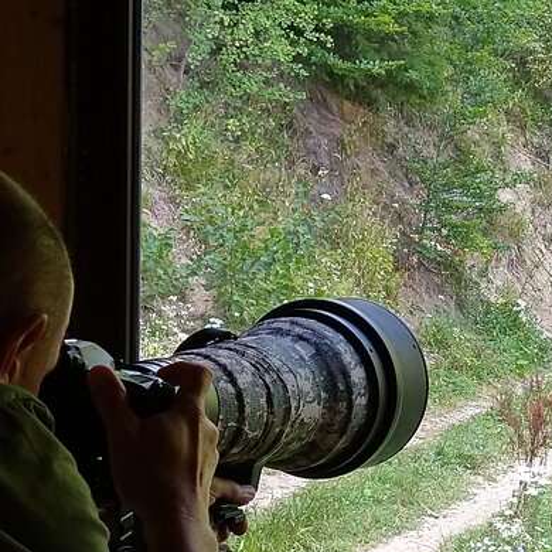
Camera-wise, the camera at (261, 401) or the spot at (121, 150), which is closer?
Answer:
The camera at (261, 401)
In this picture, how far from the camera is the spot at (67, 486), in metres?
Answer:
~1.817 m
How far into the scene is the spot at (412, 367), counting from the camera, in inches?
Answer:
~89.3 in
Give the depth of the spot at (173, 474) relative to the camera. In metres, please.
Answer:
~1.912 m
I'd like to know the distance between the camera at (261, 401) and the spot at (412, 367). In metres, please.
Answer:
~0.262 m
